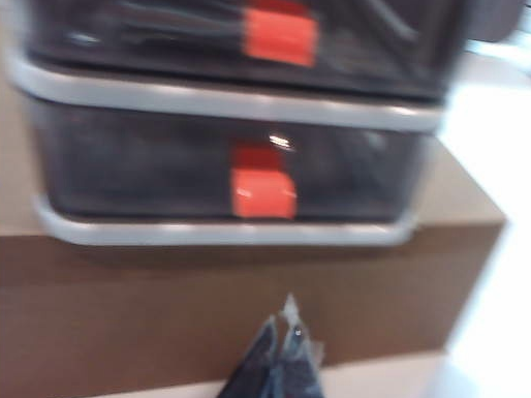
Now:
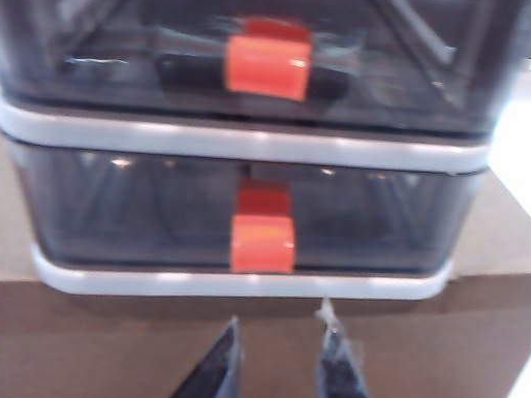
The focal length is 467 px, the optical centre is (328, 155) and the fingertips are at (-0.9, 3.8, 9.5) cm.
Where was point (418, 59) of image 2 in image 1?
[381, 36]
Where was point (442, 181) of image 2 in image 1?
[406, 140]
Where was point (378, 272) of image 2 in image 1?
[353, 221]
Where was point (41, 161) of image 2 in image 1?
[58, 119]
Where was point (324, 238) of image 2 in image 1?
[307, 191]
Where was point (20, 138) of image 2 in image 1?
[42, 96]
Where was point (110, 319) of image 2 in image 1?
[112, 269]
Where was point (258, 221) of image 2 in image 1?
[258, 175]
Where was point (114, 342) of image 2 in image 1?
[115, 291]
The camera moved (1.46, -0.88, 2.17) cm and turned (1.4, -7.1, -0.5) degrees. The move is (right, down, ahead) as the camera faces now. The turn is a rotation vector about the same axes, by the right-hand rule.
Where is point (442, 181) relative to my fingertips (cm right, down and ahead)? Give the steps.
In image 1: (406, 140)
Lens distortion: small
With the camera's turn undone = (406, 140) rotated by (-1.4, 7.1, 0.5) degrees = (467, 152)
Parallax in y = 152 - 181 = -29 px
Pixels from centre = 152 - 155 = -3 px
Depth = (focal length × move down - pixels from centre × move ahead) / parallax = (467 × (-0.88) - (-3) × 2.17) / (-29) = (-410.96 - (-6.51)) / (-29) = -404.45 / (-29) = 13.9 cm
Right of the camera = (x - centre x) × depth / focal length = (442 - 328) × 13.9 / 467 = 3.4 cm
Down from the camera = (y - centre y) × depth / focal length = (181 - 155) × 13.9 / 467 = 0.8 cm
From the fingertips = (right, down, depth) - fingertips = (3.4, 0.8, 13.9) - (-0.9, 3.8, 9.5) = (4.3, -3.0, 4.4) cm
Between the fingers? no
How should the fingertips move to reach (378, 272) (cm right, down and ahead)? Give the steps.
In image 1: (353, 221)
Lens distortion: small
With the camera's turn undone = (353, 221) rotated by (-1.4, 7.1, 0.5) degrees = (411, 234)
Parallax in y = 234 - 272 = -38 px
Pixels from centre = 234 - 155 = 79 px
Depth = (focal length × move down - pixels from centre × move ahead) / parallax = (467 × (-0.88) - 79 × 2.17) / (-38) = (-410.96 - 171.43) / (-38) = -582.39 / (-38) = 15.3 cm
Right of the camera = (x - centre x) × depth / focal length = (378 - 328) × 15.3 / 467 = 1.6 cm
Down from the camera = (y - centre y) × depth / focal length = (272 - 155) × 15.3 / 467 = 3.8 cm
From the fingertips = (right, down, depth) - fingertips = (1.6, 3.8, 15.3) - (-0.9, 3.8, 9.5) = (2.5, 0.0, 5.8) cm
Between the fingers? no
